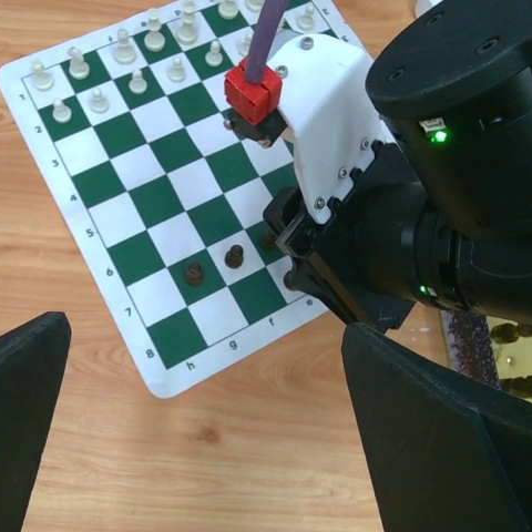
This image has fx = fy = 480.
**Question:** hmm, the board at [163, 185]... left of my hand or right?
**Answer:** Left

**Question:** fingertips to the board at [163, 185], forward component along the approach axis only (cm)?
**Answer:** 23.9 cm

